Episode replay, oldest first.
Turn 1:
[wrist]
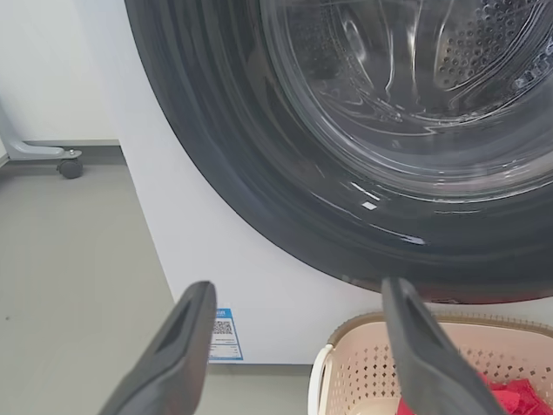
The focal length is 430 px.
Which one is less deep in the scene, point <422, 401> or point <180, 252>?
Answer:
point <422, 401>
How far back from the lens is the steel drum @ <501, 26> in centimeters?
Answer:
33.8
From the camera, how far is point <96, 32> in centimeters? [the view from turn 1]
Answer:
34.2
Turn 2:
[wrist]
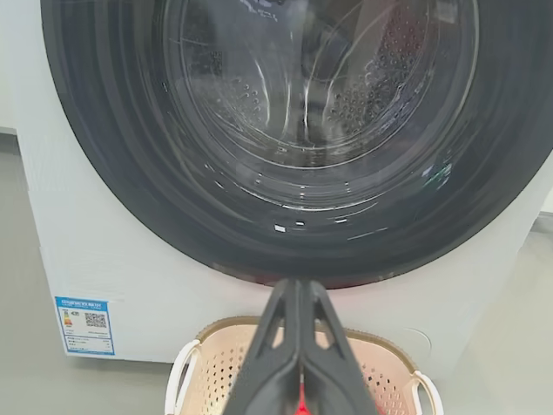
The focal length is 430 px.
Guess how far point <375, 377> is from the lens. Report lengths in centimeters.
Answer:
53.0
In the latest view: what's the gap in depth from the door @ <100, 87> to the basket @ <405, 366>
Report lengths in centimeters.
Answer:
12.7
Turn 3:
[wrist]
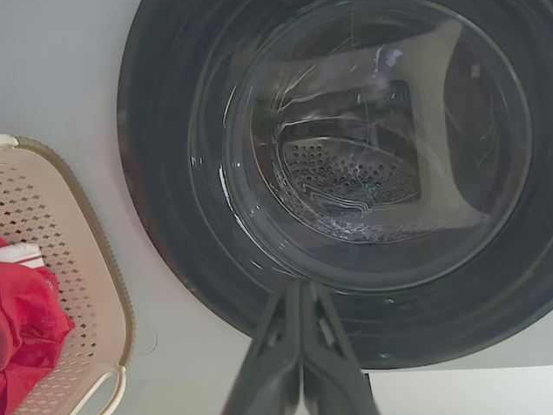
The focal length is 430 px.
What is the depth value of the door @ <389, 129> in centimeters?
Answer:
42.0
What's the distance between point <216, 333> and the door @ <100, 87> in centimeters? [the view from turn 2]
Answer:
30.0
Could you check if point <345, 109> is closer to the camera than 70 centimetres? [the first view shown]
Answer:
yes
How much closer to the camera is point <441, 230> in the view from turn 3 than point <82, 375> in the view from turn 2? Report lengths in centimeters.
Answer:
13.6
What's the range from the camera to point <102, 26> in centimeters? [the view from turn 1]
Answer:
33.9
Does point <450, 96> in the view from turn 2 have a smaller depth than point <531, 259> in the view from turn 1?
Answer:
no
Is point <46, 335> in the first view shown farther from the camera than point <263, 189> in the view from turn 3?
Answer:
yes
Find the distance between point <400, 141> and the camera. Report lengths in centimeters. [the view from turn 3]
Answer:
42.2
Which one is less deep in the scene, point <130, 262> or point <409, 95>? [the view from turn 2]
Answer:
point <409, 95>
